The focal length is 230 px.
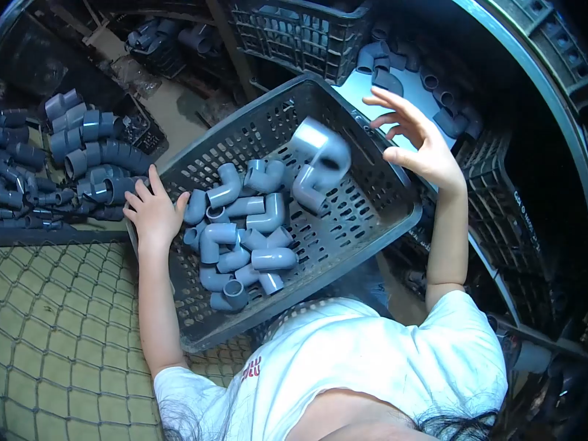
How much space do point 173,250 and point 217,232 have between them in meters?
0.13

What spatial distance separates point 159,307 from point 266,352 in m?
0.17

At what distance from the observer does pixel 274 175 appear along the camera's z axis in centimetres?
47.0

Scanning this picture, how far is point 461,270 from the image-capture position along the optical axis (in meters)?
0.29

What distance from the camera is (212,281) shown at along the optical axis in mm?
453

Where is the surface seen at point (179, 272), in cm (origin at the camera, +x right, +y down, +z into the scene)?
(-23.9, 11.0, 42.4)

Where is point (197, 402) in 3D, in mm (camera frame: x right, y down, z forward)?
(-119, 231, 198)

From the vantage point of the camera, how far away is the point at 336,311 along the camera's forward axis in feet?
1.29

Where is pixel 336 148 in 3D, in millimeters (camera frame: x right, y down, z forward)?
(53, -90, 269)

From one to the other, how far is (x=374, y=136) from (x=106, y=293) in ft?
2.31

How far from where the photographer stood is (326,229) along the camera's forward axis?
18.97 inches

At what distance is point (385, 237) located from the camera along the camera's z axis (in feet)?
0.96

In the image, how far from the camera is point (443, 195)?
0.26m

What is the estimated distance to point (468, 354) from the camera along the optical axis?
0.14 meters

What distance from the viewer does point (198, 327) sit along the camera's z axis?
0.36 m

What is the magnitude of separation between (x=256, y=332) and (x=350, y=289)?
0.785 ft

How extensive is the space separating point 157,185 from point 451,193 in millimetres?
458

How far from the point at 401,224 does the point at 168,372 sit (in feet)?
1.31
